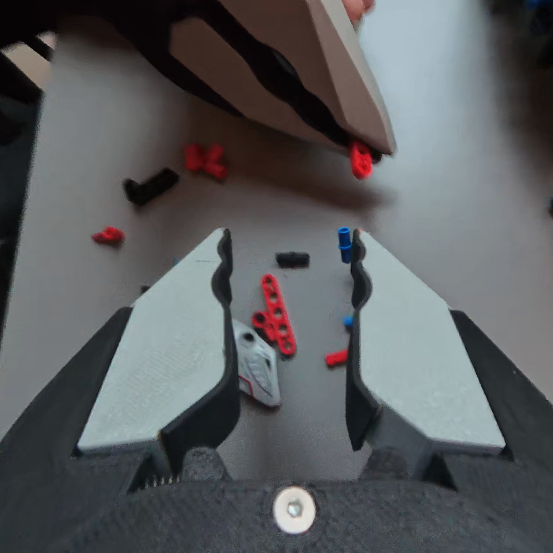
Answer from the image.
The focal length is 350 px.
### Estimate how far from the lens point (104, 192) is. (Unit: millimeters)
about 225 mm

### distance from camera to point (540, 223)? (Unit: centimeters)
about 14.1 cm

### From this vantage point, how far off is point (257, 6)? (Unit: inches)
about 4.7 in

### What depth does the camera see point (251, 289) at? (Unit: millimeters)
about 180 mm

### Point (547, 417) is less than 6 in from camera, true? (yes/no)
yes

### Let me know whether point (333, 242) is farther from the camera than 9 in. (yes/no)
no

